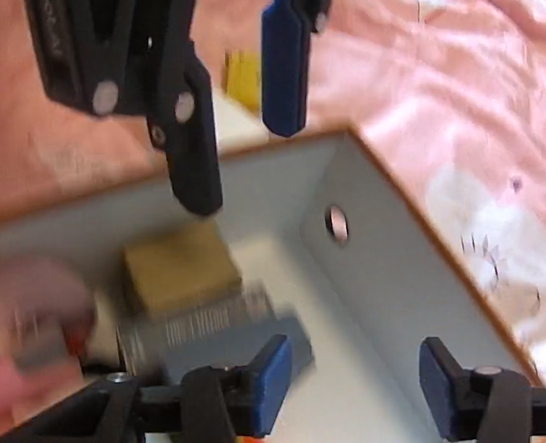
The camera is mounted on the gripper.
The point at (365, 410) is how far from the camera? I need it in centimeters.
Close to 29.0 cm.

Not the pixel distance, the real one: how far is the point at (434, 269) from the point at (496, 166)? I need it in centimeters.
Just about 20.2 cm.

I need to know: is the point at (496, 166) nearer the camera than the point at (99, 361) is? True or false?
false

Find the distance between the point at (335, 69) and the camera. I need it in centimeters.
Approximately 40.8 cm.

